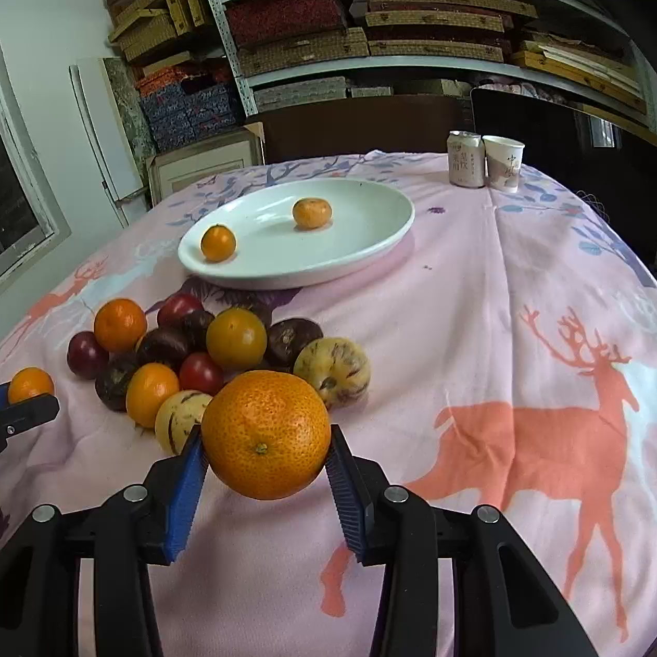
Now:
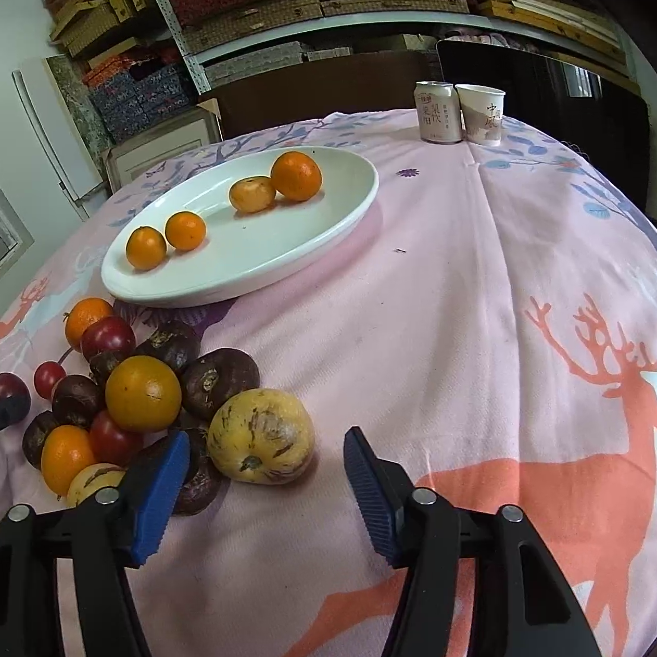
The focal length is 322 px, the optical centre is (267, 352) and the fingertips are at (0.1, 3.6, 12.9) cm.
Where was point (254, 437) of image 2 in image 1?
[335, 361]
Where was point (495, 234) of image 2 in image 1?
[502, 261]
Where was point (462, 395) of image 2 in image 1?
[470, 361]
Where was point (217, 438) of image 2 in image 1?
[306, 362]
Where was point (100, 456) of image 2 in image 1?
[187, 390]
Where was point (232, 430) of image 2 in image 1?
[319, 356]
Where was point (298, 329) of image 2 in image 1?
[351, 313]
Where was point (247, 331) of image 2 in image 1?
[309, 312]
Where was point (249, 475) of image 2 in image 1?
[324, 394]
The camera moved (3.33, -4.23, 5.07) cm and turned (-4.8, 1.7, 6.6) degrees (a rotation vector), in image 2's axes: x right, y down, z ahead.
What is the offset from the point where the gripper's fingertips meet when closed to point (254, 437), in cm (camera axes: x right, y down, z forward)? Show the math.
Same point in image 1: (335, 361)
Lens distortion: small
Corrected for the turn = (335, 361) rotated by (4.8, -1.7, -6.6) degrees = (324, 327)
Parallax in y = 327 - 437 = -110 px
Pixels from centre = 327 - 352 = -25 px
Depth = (focal length · move down - pixels from centre · move ahead) / parallax = (322 · (-4.23) - (-25) · 5.07) / (-110) = (-1362.06 - (-126.75)) / (-110) = -1235.31 / (-110) = 11.2 cm
Right of the camera = (x - centre x) · depth / focal length = (254 - 267) · 11.2 / 322 = -0.5 cm
Down from the camera = (y - centre y) · depth / focal length = (437 - 352) · 11.2 / 322 = 3.0 cm
From the fingertips = (right, down, depth) - fingertips = (-0.5, 3.0, 11.2) - (0.1, 3.6, 12.9) = (-0.6, -0.6, -1.7) cm
Would closing now pinch that exact spot? maybe
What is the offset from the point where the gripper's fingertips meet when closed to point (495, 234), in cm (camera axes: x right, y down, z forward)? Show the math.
Same point in image 1: (502, 261)
Lens distortion: too large to triangulate
Depth ≈ 18.0 cm
Right of the camera ≈ 16.7 cm
Down from the camera ≈ -8.6 cm
From the fingertips = (right, down, depth) - fingertips = (16.7, -8.6, 18.0) - (0.1, 3.6, 12.9) = (16.6, -12.2, 5.1) cm
Would closing now pinch that exact spot? no
